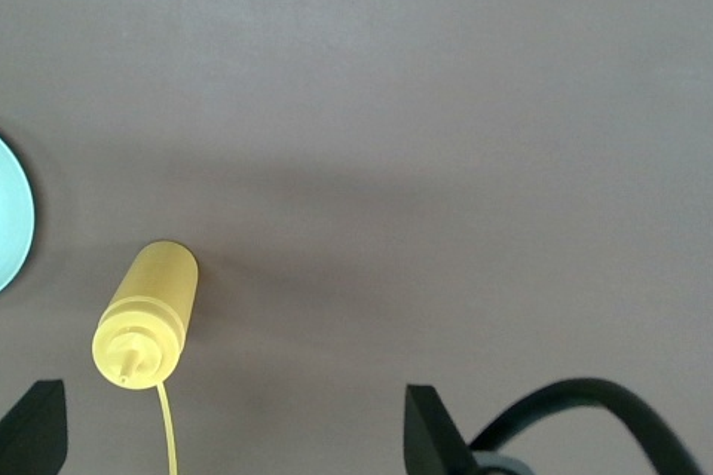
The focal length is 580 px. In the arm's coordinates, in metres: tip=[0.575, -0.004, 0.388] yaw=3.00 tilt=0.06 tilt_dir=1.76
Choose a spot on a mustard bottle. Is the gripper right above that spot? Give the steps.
Mustard bottle: at (146, 313)
Spot straight below the gripper: (255, 181)
Error right in the picture ≈ -0.078 m
Error up in the picture ≈ -0.071 m
Picture right, in the arm's axes = (cos(yaw), sin(yaw)) = (cos(3.00), sin(3.00)) = (-0.990, 0.141)
Picture up, in the arm's axes = (-sin(yaw), cos(yaw)) = (-0.141, -0.990)
Move = error right × picture right + error up × picture up = -0.078 × (-0.990, 0.141) + (-0.071) × (-0.141, -0.990) = (0.087, 0.059) m
New position = tip + move = (0.575, -0.004) + (0.087, 0.059) = (0.662, 0.055) m
Distance to move = √(0.087² + 0.059²) = 0.105 m
Lined up (within 0.02 m)? 0.105 ≥ 0.02, so no
